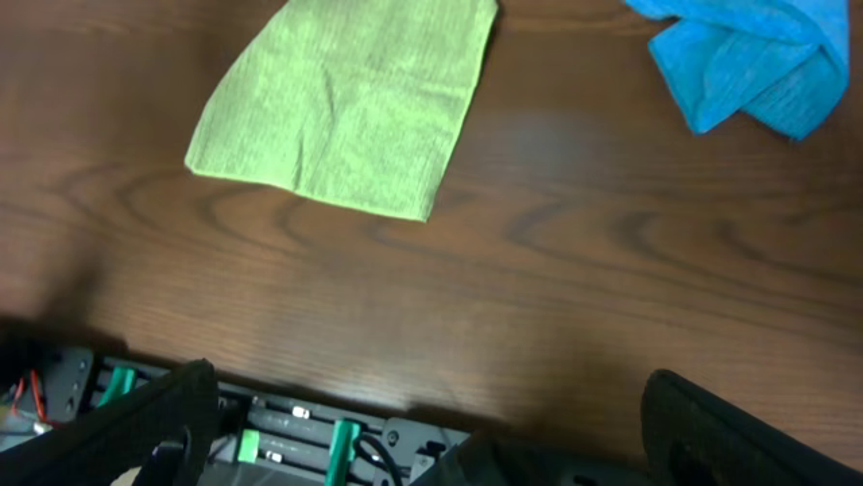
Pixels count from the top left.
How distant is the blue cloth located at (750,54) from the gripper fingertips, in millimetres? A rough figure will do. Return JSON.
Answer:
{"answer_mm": 429}
